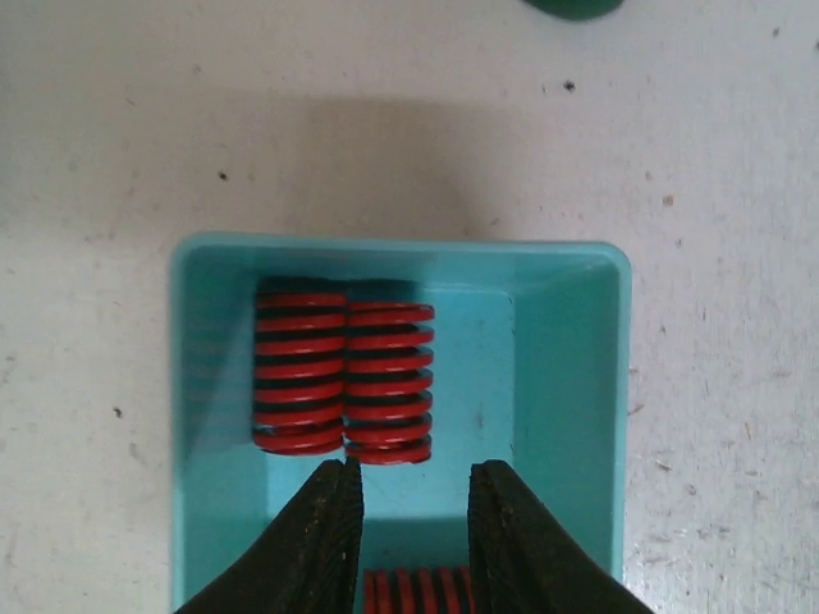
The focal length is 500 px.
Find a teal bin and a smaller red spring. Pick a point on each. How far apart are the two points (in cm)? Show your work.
Teal bin: pixel (530, 346), depth ≈ 17.2 cm
Smaller red spring: pixel (300, 325), depth ≈ 15.1 cm
Difference across the image ≈ 7.5 cm
Depth difference = 17.2 - 15.1 = 2.1 cm
Total distance = √(difference across the image² + depth difference²) = √(7.5² + 2.1²) = 7.8 cm
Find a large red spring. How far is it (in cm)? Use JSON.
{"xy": [402, 591], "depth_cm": 16.8}
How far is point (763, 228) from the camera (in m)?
0.20
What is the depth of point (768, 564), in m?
0.20
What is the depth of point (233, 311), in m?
0.14
